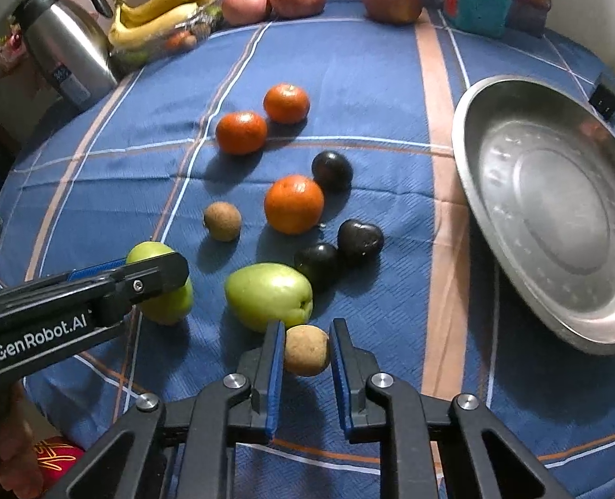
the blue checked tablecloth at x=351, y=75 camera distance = 232 mm
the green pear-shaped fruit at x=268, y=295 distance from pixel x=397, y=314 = 76 mm
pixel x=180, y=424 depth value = 60 mm
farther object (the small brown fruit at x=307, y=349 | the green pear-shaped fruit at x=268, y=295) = the green pear-shaped fruit
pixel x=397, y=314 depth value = 157 mm
